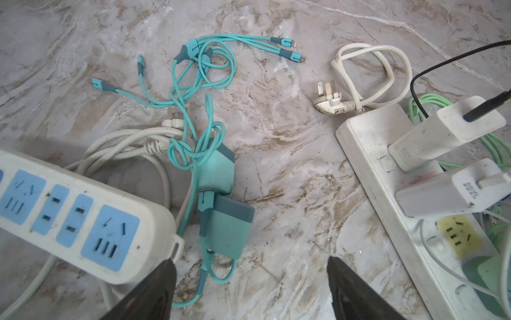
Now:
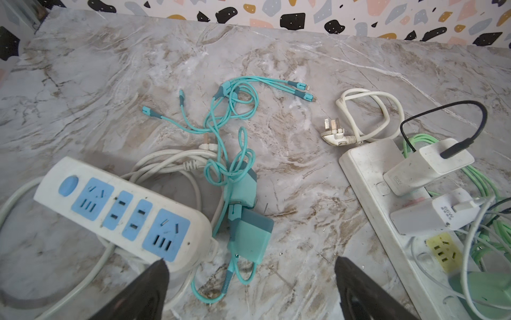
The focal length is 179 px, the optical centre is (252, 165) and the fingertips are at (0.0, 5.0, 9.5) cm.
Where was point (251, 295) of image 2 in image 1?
[232, 293]
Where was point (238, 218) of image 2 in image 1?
[210, 208]
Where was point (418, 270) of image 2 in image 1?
[427, 256]
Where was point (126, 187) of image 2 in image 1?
[61, 180]
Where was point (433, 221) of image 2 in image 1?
[452, 201]
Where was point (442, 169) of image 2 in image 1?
[466, 135]
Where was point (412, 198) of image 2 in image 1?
[422, 173]
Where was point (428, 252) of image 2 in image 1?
[439, 236]
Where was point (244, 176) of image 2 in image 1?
[212, 157]
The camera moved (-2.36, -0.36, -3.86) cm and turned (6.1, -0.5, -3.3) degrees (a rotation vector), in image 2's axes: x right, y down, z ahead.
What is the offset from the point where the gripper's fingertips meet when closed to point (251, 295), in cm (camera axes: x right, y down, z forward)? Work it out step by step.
Same point in image 1: (232, 293)
Lens distortion: small
With the camera's turn undone = (232, 293) rotated by (-6.1, 0.5, 3.3) degrees = (223, 323)
Parallax in x = 223 - 251 = -28 px
Pixels from centre = 223 - 252 = -29 px
Depth = (focal length · move right - pixels from centre · move ahead) / parallax = (179 · (-2.36) - (-29) · (-3.86)) / (-28) = (-422.44 - 111.94) / (-28) = -534.38 / (-28) = 19.1 cm
Right of the camera ≈ 0.0 cm
Down from the camera ≈ 12.9 cm
Offset = (right, down, depth) - fingertips = (0.0, 12.9, 19.1) - (0.0, 5.0, 9.5) = (0.0, 7.9, 9.6) cm
Between the fingers? no
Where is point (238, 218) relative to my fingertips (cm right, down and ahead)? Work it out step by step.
Same point in image 1: (210, 208)
Lens distortion: small
With the camera's turn undone = (210, 208) rotated by (-6.1, 0.5, 3.3) degrees = (207, 226)
Parallax in x = 207 - 238 = -31 px
Pixels from centre = 207 - 252 = -45 px
Depth = (focal length · move right - pixels from centre · move ahead) / parallax = (179 · (-2.36) - (-45) · (-3.86)) / (-31) = (-422.44 - 173.7) / (-31) = -596.14 / (-31) = 19.2 cm
Right of the camera ≈ -1.5 cm
Down from the camera ≈ 5.2 cm
Offset = (right, down, depth) - fingertips = (-1.5, 5.2, 19.2) - (0.0, 5.0, 9.5) = (-1.5, 0.2, 9.7) cm
Between the fingers? no
